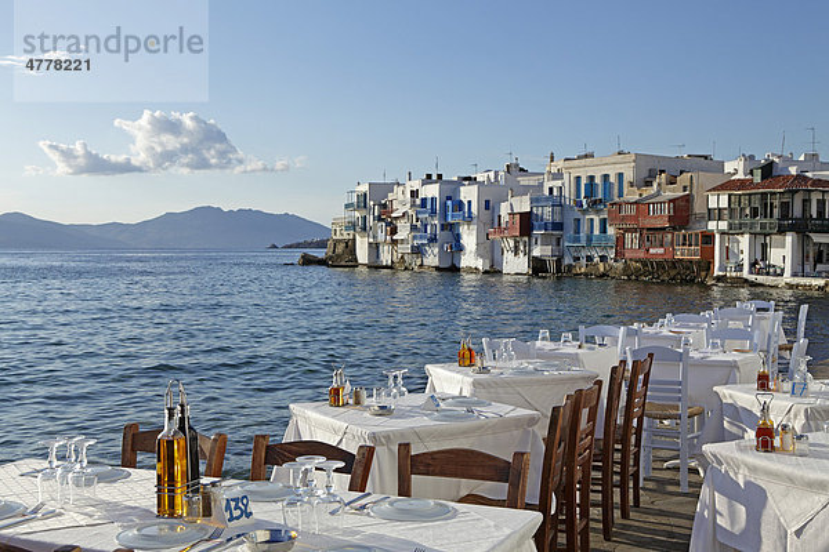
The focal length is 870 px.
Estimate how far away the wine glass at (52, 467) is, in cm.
348.8
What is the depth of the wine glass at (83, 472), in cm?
347.9
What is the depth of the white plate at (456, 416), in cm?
571.9
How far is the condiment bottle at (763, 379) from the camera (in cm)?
661.3
